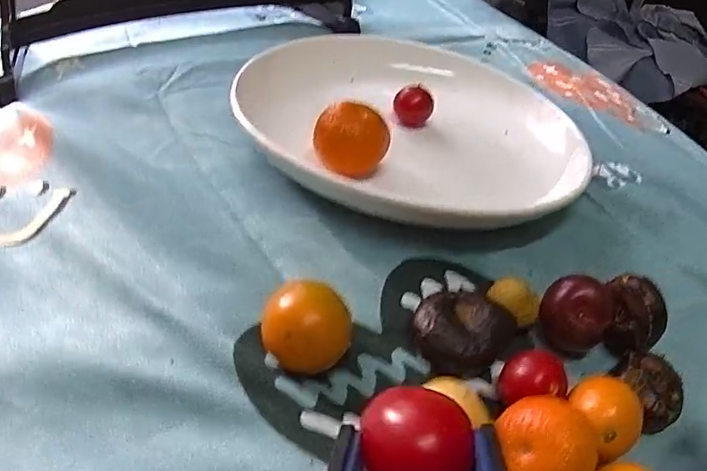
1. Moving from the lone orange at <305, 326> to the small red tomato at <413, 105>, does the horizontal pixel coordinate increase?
Yes
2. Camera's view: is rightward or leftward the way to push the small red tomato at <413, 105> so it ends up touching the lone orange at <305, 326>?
Leftward
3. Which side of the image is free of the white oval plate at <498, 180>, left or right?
Left
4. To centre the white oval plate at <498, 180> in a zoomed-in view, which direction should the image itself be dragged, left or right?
Left
